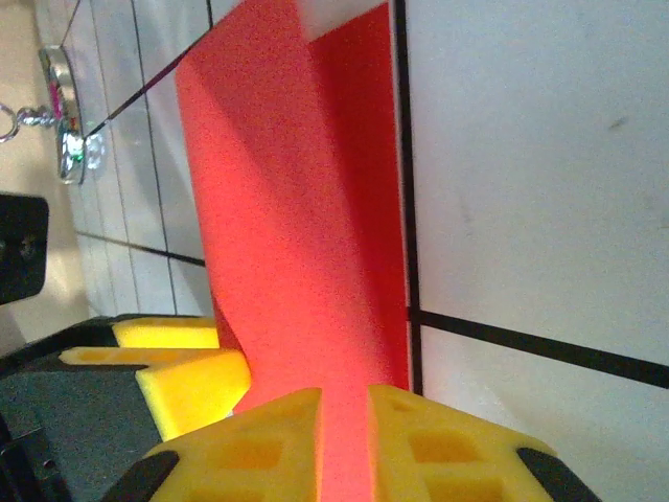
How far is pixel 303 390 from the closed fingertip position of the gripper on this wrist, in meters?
0.012

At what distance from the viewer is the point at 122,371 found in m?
0.127

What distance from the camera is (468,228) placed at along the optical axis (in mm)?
90

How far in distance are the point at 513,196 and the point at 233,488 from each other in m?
0.071

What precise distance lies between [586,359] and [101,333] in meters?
0.182

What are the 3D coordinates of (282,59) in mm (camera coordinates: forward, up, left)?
(130, 62, 16)

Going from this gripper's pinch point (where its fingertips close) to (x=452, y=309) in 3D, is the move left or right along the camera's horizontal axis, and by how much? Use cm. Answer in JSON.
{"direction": "right", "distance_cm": 2.6}

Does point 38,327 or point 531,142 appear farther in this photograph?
point 38,327

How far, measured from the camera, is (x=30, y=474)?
13.3 centimetres

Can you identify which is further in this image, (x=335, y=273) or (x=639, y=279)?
(x=335, y=273)

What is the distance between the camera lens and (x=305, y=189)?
0.131 meters

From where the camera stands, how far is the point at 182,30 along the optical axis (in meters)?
0.189

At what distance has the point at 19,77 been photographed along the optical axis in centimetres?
58.0

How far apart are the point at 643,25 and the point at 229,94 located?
0.433ft

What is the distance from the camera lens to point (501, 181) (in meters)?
0.083

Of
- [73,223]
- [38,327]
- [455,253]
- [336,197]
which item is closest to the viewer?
[455,253]

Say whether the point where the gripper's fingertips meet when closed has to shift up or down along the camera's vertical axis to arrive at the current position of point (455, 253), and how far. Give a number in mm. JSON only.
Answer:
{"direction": "up", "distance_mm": 35}

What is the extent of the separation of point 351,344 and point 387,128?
0.065 m

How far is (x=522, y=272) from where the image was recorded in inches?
3.25

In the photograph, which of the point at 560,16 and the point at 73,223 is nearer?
the point at 560,16

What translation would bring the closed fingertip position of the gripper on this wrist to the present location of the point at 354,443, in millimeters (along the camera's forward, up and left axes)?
(42, -27, -5)

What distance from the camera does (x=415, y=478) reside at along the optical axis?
0.184 ft

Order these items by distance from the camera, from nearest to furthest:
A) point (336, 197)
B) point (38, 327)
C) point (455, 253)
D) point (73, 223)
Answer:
point (455, 253) < point (336, 197) < point (73, 223) < point (38, 327)

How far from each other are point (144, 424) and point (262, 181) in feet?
0.290

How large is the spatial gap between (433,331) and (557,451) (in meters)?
0.035

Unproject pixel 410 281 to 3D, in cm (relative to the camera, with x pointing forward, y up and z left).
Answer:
(10.6, -0.7, -2.0)

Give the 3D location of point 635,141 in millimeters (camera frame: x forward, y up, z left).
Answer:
(65, 18, -48)
